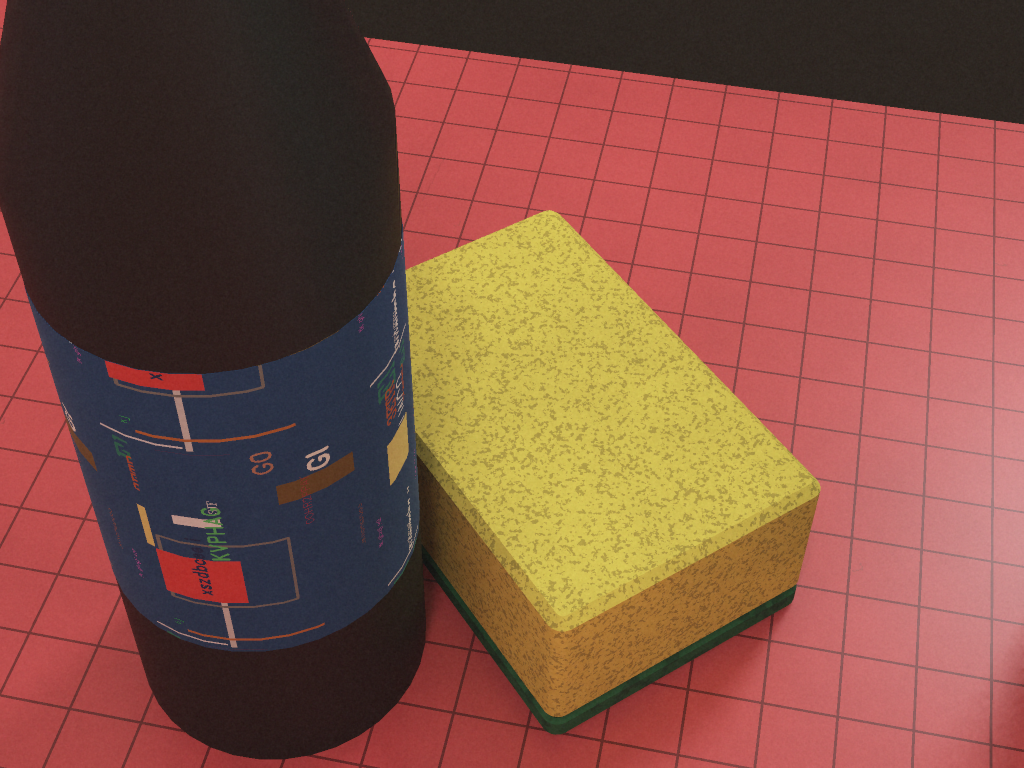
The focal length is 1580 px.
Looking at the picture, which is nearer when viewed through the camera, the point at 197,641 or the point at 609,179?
the point at 197,641

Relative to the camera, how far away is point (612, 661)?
1.021 feet

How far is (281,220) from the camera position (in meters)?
0.217

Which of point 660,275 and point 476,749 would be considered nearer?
point 476,749

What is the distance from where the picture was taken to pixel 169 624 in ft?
0.943

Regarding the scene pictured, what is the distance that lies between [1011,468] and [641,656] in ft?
0.361

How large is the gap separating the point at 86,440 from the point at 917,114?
28.6 centimetres

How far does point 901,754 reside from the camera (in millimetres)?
319

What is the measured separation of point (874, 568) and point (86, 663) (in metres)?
0.171

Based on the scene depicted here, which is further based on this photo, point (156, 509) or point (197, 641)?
point (197, 641)

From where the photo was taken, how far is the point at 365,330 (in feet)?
0.800

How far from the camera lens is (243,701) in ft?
0.987

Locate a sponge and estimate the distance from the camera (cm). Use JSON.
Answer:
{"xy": [587, 474], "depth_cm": 31.4}

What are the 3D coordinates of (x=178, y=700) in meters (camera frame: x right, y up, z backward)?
(-0.066, -0.062, -0.311)

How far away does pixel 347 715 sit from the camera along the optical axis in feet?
1.028

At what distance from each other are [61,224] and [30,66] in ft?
0.070

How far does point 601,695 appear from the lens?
321 mm

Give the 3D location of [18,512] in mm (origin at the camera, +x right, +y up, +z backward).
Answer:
(-112, -29, -358)
